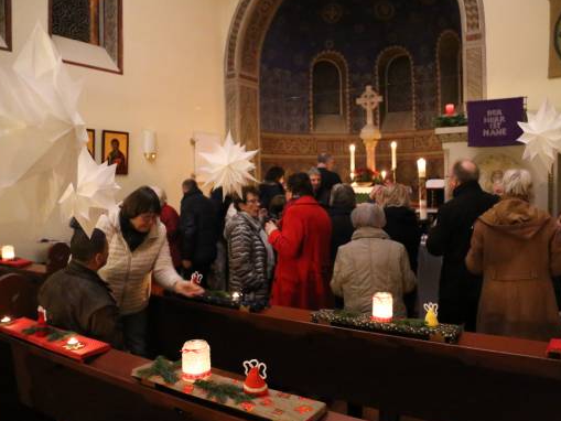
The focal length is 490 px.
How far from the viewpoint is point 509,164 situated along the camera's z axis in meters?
5.36

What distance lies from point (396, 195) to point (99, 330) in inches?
97.8

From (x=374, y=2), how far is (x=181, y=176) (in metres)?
7.11

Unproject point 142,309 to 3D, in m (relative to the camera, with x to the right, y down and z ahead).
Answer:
(-0.89, 0.64, 3.22)

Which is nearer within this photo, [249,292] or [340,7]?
[249,292]

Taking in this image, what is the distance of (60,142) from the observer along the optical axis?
1941 millimetres

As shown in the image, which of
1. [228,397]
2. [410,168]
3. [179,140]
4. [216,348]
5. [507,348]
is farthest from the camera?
[410,168]

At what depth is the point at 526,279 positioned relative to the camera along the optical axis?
2803 mm

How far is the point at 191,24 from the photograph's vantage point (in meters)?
8.61

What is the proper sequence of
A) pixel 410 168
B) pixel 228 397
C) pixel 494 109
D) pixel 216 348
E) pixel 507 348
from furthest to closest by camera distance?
pixel 410 168
pixel 494 109
pixel 216 348
pixel 507 348
pixel 228 397

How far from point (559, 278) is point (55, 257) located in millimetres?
5053

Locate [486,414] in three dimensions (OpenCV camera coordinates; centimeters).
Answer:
(99, 98, 231)

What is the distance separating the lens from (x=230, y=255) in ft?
12.5

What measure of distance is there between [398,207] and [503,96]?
355cm

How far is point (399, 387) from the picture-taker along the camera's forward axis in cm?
256

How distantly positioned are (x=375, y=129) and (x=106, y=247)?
8708mm

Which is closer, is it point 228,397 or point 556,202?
point 228,397

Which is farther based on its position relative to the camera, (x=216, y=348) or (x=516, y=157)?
(x=516, y=157)

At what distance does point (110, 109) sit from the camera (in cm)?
733

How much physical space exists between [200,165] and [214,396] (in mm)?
7067

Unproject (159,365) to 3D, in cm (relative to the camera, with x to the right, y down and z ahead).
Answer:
(-52, 67, 214)

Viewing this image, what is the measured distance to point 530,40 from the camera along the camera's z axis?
20.7ft

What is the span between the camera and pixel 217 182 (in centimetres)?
529
